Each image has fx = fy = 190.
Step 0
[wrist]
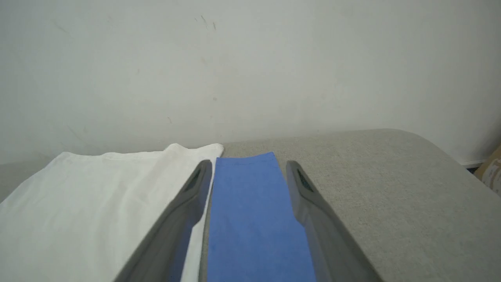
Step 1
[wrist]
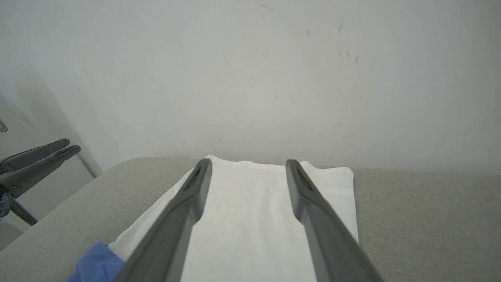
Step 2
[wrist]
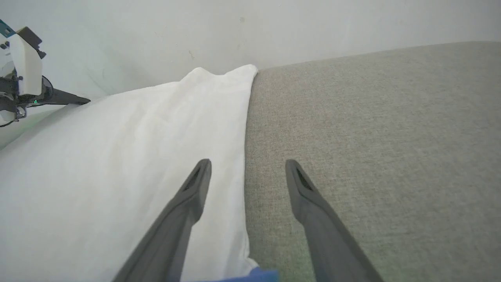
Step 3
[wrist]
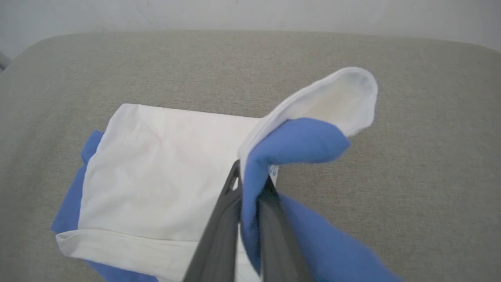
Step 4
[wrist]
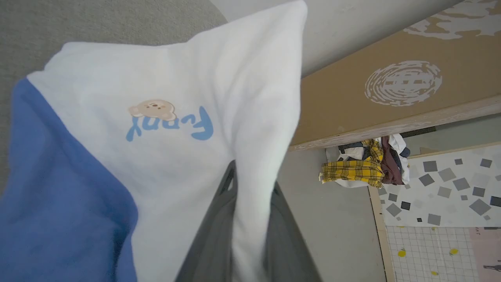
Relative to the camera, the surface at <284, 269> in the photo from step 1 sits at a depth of 22 cm.
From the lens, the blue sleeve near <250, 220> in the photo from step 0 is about 24 cm away.
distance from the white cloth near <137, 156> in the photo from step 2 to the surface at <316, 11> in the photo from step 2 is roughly 42 cm
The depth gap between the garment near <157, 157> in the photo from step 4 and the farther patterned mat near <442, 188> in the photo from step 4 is 120 cm.
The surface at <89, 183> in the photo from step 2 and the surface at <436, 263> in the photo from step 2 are 25 cm apart.
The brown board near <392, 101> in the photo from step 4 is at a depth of 53 cm.
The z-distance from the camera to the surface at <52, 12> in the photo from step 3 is 50 cm.
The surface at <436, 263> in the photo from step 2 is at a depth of 9 cm.
